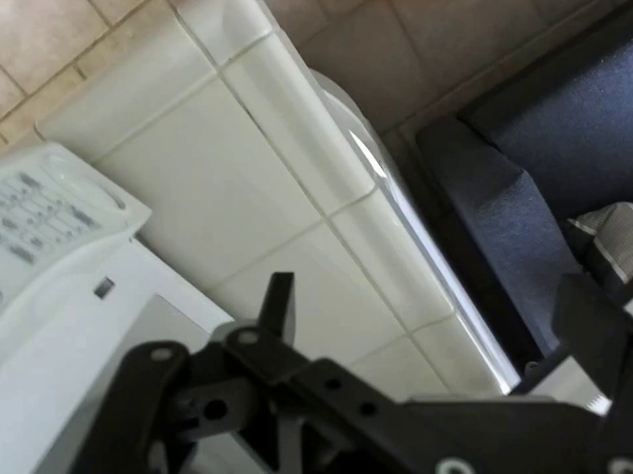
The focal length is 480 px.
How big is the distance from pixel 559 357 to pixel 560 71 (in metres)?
0.664

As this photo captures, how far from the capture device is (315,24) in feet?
3.944

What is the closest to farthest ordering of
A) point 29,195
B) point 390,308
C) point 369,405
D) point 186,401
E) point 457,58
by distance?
point 369,405, point 186,401, point 29,195, point 390,308, point 457,58

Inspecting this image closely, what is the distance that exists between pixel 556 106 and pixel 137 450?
37.07 inches

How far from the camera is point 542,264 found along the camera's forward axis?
776mm

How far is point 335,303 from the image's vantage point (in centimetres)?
47.6

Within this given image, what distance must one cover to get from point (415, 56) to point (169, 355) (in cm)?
125.3

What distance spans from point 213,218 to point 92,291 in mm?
155

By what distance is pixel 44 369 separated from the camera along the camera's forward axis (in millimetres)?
244

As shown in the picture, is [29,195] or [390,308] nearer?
[29,195]

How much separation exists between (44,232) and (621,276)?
85.9 cm

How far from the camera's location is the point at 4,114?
1301mm

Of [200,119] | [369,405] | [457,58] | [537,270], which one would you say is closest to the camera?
[369,405]

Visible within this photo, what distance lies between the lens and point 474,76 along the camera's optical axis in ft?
4.072

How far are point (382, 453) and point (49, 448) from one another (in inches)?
8.13

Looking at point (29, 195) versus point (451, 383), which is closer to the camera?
point (29, 195)

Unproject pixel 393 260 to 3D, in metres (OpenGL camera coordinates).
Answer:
(0.072, -0.022, -0.450)

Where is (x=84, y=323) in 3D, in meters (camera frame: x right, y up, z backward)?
(-0.133, -0.050, -0.282)

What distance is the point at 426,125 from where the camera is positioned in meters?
1.291

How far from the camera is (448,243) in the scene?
1.417 m

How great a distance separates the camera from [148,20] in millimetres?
1206

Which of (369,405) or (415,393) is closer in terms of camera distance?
(369,405)

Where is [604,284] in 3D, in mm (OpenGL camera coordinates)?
(516, -84, -849)
